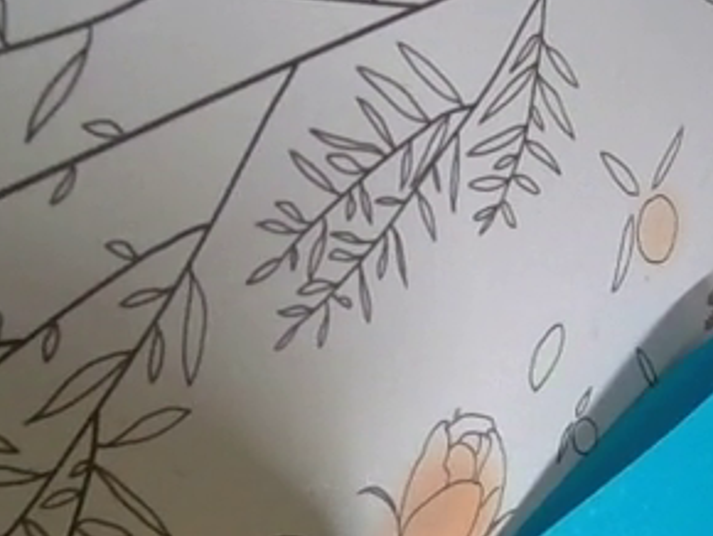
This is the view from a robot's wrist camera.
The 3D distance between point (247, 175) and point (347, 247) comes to 0.5 in.
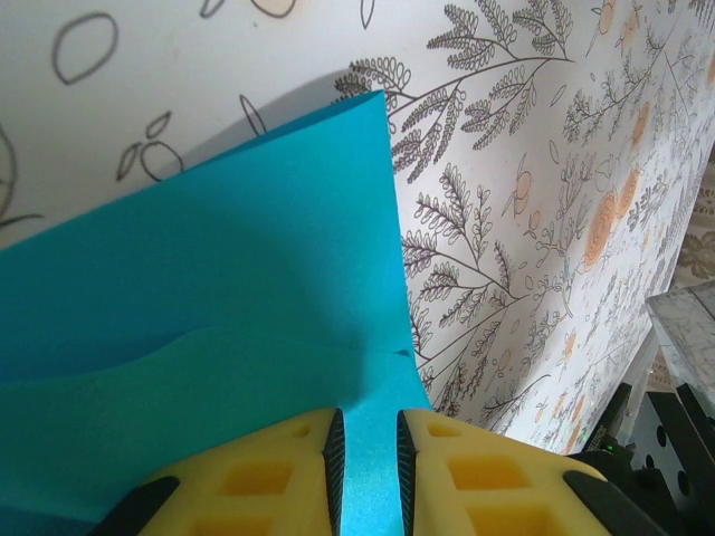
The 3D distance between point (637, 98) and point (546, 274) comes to 3.9 in.
